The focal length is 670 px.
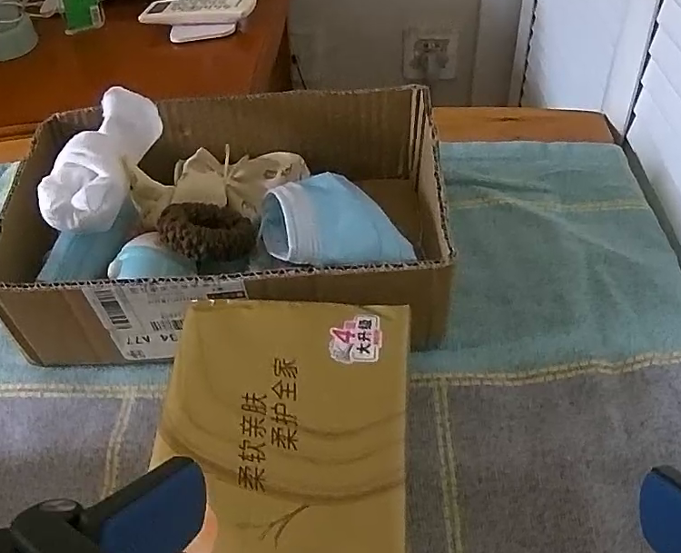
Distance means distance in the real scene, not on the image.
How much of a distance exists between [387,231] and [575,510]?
0.148 m

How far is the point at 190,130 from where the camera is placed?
1.275 ft

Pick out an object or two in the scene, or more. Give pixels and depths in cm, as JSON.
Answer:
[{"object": "open cardboard box", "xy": [23, 289], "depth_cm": 29.0}, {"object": "gold tissue pack", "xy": [295, 461], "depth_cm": 22.9}, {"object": "white knotted cloth", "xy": [91, 184], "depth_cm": 30.9}, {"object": "beige pouch", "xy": [222, 175], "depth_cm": 38.7}, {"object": "brown scrunchie", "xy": [204, 230], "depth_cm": 31.9}]

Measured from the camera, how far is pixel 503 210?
0.399 meters

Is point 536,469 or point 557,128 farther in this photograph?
point 557,128

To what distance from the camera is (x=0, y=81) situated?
2.281 feet

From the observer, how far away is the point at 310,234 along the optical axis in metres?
0.288

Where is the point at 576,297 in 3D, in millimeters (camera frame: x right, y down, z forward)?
(125, 11, 348)

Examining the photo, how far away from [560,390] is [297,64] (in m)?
0.836

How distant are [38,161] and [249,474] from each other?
24.1 centimetres

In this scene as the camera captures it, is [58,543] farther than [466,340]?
No

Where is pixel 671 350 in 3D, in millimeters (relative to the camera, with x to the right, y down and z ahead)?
(169, 37, 317)

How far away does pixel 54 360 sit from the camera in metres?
0.336

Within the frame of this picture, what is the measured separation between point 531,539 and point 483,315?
0.411 ft

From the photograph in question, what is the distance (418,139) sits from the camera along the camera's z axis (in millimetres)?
380

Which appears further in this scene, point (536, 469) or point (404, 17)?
point (404, 17)

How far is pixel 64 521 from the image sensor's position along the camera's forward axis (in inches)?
3.36

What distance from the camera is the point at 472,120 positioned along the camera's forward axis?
47.3 centimetres
